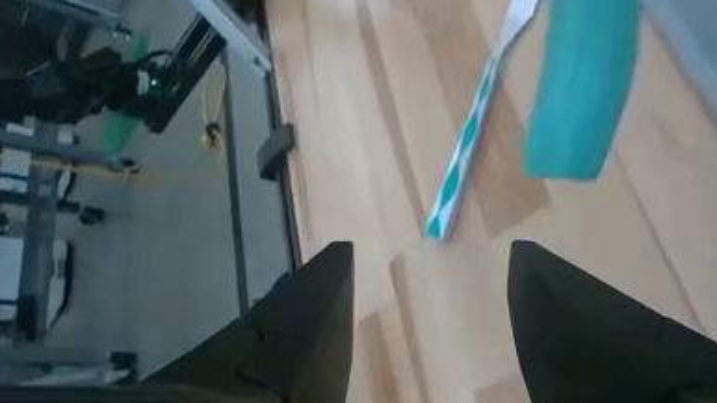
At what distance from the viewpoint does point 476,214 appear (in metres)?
0.369

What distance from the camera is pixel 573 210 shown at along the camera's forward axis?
317 millimetres

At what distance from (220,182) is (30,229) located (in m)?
1.502

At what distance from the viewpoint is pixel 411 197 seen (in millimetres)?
417

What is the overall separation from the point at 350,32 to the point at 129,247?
119.10 inches

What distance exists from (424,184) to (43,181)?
361.5 cm

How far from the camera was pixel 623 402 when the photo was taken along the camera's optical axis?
6.8 centimetres

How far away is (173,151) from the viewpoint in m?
3.018

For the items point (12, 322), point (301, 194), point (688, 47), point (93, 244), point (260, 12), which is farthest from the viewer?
point (93, 244)

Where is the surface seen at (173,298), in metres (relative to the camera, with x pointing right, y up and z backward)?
(-0.805, -0.417, -2.692)

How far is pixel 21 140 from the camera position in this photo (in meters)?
3.117

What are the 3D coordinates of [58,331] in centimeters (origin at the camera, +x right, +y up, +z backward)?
(-191.2, -82.3, -395.2)

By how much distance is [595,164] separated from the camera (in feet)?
0.316

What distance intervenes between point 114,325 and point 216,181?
1.178 meters

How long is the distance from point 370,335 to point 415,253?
0.224 ft

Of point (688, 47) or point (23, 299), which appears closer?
point (688, 47)

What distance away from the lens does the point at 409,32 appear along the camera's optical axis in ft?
1.481

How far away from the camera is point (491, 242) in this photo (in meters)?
0.356

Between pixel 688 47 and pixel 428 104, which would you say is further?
pixel 428 104

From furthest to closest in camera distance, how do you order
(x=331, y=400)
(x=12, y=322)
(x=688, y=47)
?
(x=12, y=322) → (x=688, y=47) → (x=331, y=400)

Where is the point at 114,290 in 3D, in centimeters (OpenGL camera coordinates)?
(-131.5, -47.5, -332.5)

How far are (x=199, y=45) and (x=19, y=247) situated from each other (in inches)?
120.47

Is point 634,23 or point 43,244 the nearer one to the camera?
point 634,23
